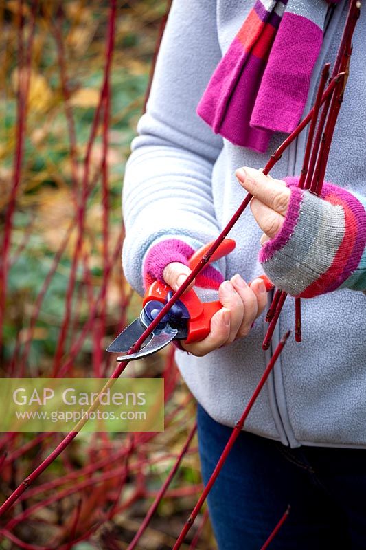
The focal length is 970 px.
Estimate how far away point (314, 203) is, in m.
0.876
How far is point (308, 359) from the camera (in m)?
1.053
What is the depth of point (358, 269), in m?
0.890
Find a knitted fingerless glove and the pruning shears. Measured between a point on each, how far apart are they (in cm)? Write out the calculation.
Knitted fingerless glove: pixel (177, 255), depth ~ 102.6 cm
Pruning shears: pixel (176, 318), depth ~ 98.2 cm
Gap in the image plane ~ 6.5 cm
Depth gap = 102.6 - 98.2 = 4.4 cm
Straight-line distance = sqrt(gap in the image plane**2 + depth gap**2) = sqrt(6.5**2 + 4.4**2) = 7.8 cm
